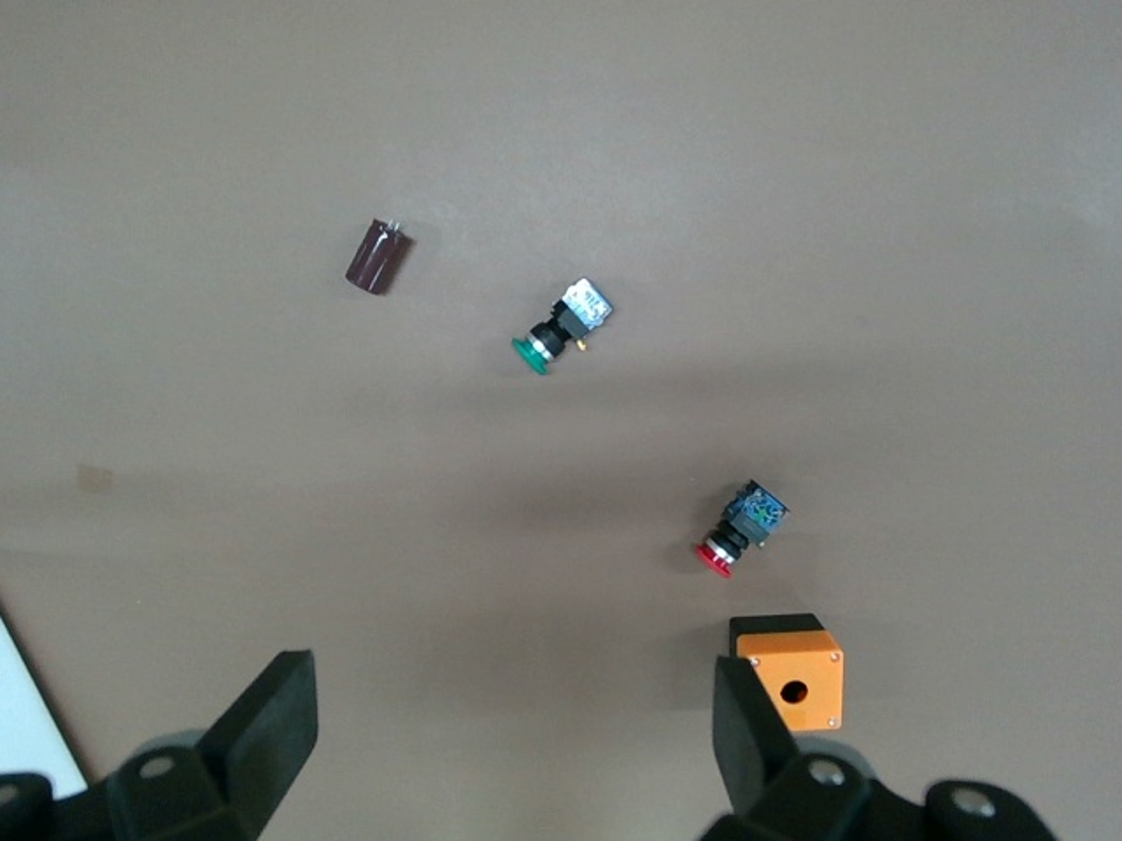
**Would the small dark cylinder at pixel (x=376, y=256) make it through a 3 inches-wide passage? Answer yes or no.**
Yes

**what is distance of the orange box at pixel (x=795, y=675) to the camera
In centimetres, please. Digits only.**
54

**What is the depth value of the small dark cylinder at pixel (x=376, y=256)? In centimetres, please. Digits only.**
51

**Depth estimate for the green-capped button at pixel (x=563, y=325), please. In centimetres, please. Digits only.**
52

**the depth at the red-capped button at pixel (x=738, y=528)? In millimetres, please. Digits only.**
552

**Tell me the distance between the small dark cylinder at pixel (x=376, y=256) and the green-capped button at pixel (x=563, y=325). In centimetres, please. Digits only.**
15

